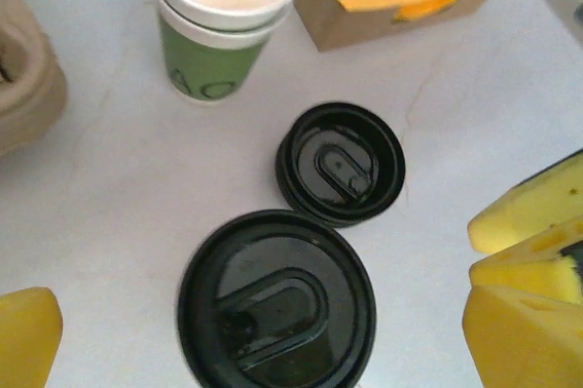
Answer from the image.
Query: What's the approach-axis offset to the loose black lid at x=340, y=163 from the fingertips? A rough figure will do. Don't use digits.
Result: Twenty centimetres.
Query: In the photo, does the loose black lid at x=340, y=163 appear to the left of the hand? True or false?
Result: False.
